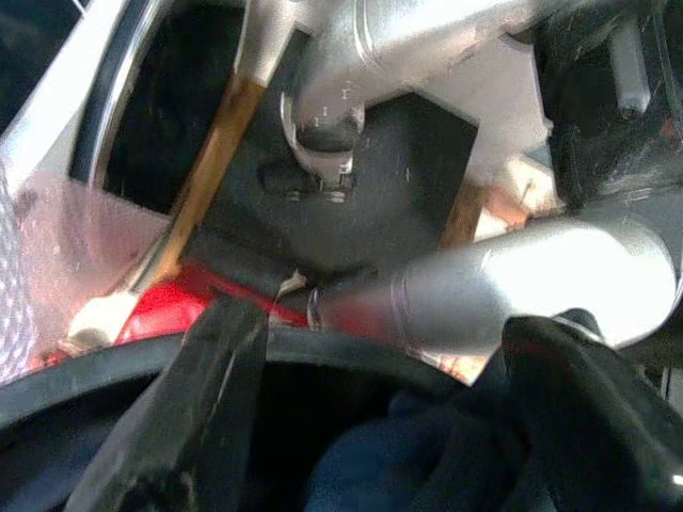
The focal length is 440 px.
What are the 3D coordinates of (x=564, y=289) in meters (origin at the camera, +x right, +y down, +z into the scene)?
(0.131, 0.020, 0.258)

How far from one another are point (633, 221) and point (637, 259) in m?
0.03

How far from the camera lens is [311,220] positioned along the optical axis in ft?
3.24

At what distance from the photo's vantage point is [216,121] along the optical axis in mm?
940

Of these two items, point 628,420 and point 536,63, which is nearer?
point 628,420

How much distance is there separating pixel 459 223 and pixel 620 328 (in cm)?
96.1

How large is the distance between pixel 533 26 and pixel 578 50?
55 millimetres

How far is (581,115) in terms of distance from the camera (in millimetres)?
276

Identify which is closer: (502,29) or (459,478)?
(459,478)

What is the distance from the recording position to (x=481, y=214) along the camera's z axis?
3.995 feet

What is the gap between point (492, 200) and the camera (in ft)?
4.01

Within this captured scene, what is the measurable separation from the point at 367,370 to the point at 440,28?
0.30 m

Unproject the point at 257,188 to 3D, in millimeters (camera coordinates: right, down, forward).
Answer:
(-189, -147, 953)

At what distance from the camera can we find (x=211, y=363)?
0.235ft

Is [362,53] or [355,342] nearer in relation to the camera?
[355,342]

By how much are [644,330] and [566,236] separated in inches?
2.90

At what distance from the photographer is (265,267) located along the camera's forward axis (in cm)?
95.1

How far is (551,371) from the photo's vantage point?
0.08 meters

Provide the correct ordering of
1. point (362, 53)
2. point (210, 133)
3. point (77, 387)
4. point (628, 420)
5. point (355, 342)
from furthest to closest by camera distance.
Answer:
point (210, 133) > point (362, 53) > point (355, 342) > point (77, 387) > point (628, 420)

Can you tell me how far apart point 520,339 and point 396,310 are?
0.828 feet

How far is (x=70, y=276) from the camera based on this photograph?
361 mm

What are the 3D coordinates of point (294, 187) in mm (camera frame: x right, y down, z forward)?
(-112, -153, 975)

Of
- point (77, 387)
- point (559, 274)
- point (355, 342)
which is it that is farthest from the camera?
point (559, 274)
